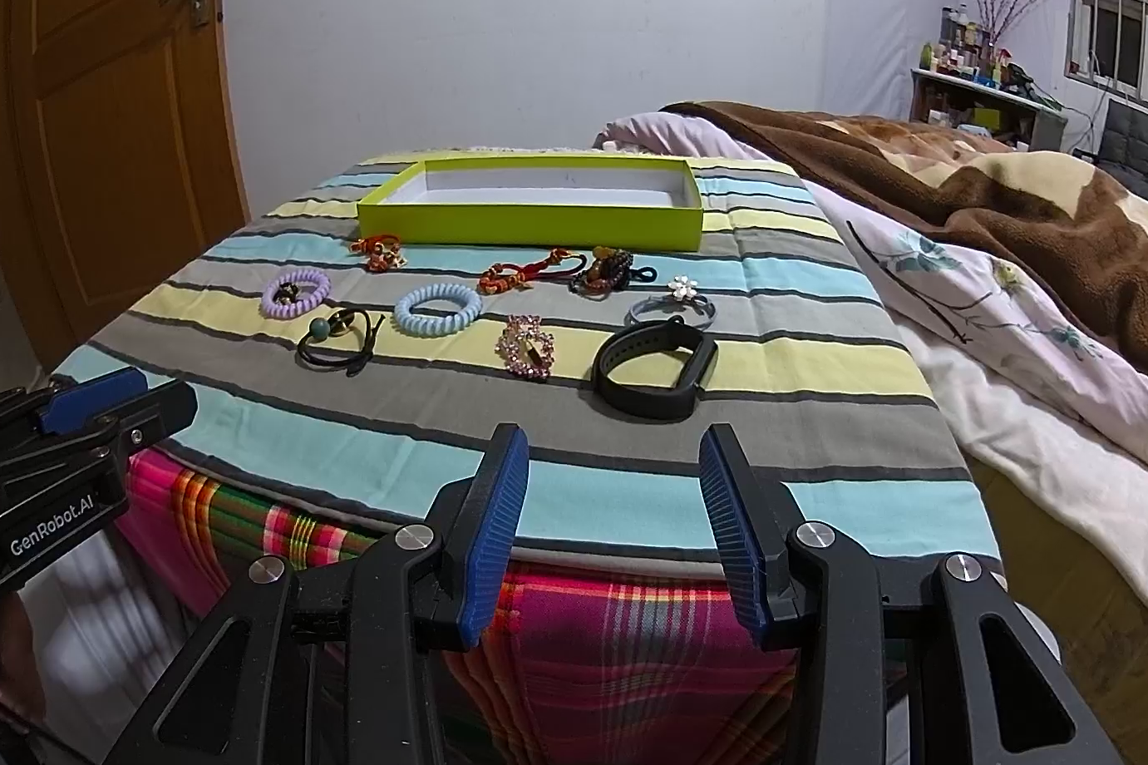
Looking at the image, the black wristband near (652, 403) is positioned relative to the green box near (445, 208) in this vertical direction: down.
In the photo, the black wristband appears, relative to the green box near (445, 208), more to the right.
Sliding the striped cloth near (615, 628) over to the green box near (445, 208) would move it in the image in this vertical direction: up.
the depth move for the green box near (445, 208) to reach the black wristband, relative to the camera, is closer
